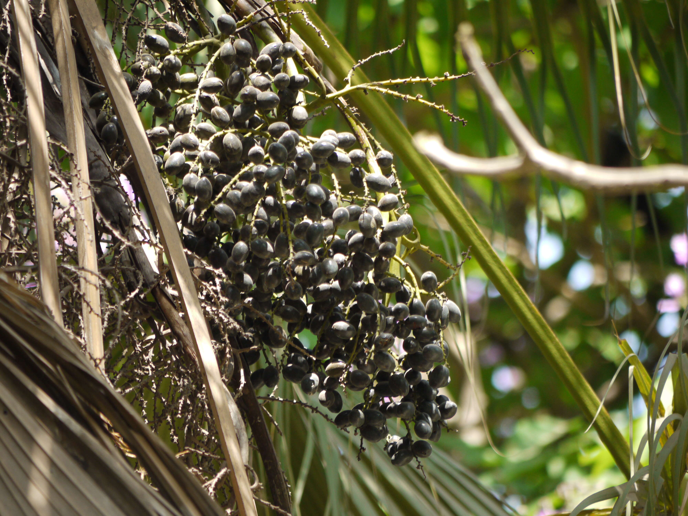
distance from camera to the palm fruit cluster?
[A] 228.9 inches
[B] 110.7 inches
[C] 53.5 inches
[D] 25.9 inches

[D] 25.9 inches

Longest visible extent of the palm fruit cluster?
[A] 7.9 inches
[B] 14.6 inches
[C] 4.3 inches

[B] 14.6 inches

